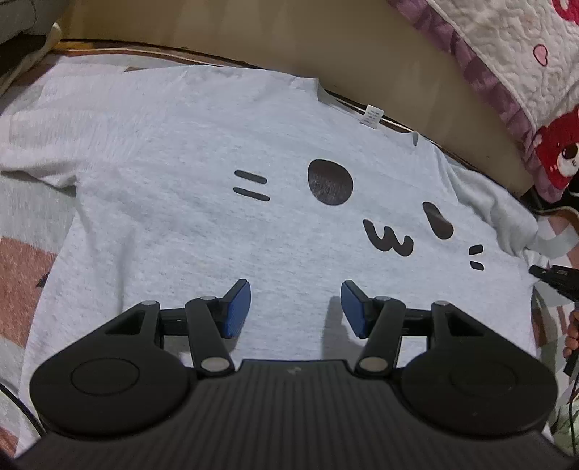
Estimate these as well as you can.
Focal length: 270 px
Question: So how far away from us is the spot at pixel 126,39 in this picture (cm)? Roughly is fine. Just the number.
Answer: 27

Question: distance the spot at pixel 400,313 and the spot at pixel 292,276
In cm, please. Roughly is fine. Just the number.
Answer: 8

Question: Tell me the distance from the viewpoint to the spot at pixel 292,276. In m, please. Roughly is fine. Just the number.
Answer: 0.16

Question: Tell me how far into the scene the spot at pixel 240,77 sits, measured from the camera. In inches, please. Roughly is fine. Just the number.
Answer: 11

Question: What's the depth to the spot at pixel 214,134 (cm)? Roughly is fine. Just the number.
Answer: 20

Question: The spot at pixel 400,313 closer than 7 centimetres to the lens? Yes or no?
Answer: No.

